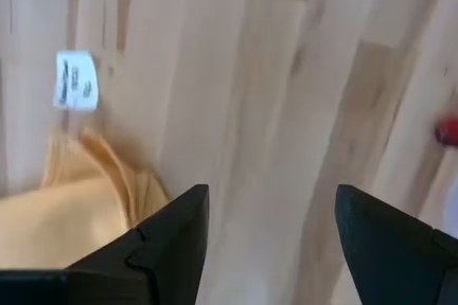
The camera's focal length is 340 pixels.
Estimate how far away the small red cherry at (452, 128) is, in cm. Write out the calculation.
True size ≈ 2.1 cm
Opposite edges: (452, 117), (452, 145)
Size in pixels = 145 - 117 = 28 px
Depth = focal length * true size / size in pixels = 340 * 2.1 / 28 = 25.5 cm
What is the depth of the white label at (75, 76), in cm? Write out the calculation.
True size ≈ 4.9 cm
Opposite edges: (75, 51), (75, 109)
Size in pixels = 109 - 51 = 58 px
Depth = focal length * true size / size in pixels = 340 * 4.9 / 58 = 28.7 cm
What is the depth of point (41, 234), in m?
0.311
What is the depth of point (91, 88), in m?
0.288
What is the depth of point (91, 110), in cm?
29.4
